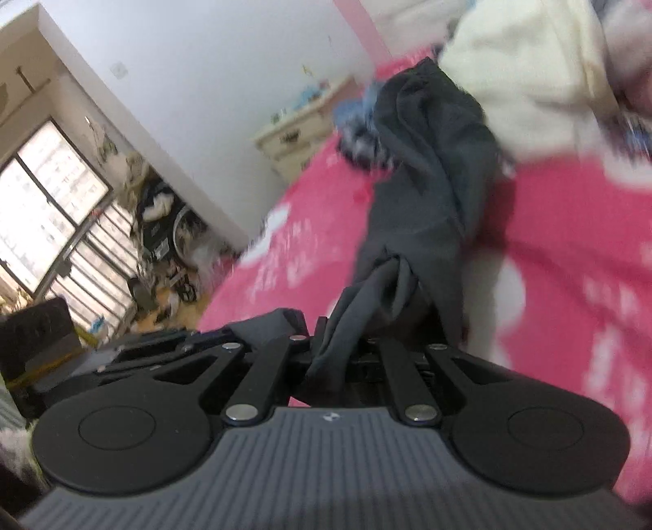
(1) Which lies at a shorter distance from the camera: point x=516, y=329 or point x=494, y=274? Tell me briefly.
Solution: Pretty sure it's point x=516, y=329.
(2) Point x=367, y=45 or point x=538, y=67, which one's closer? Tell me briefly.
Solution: point x=538, y=67
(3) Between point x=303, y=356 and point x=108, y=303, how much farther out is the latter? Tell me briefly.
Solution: Approximately 227.1 cm.
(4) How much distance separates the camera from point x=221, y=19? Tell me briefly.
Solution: Approximately 129.6 cm.
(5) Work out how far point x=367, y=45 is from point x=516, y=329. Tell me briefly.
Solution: It comes to 144.0 cm.
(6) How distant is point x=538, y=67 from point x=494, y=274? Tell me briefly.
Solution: Close to 31.7 cm.
